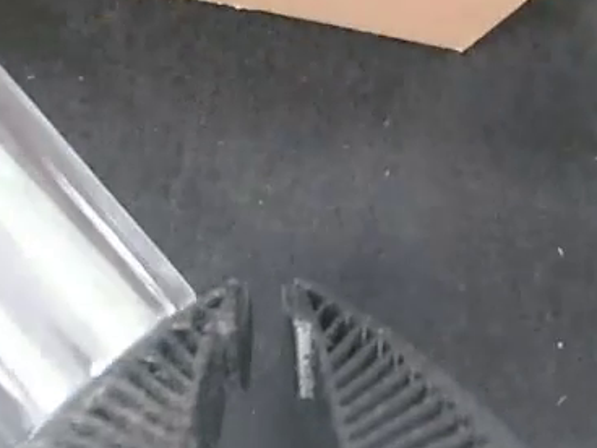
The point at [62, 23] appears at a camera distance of one hundred fifty-eight millimetres.
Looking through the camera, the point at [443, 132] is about one hundred seventy-three millimetres away.
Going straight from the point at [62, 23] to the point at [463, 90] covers ninety-three millimetres.
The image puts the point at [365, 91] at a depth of one hundred seventy millimetres.
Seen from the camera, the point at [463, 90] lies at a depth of one hundred seventy-six millimetres.
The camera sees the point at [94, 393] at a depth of one hundred four millimetres.
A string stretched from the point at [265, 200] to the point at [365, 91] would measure thirty-five millimetres.
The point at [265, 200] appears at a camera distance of one hundred sixty-two millimetres.
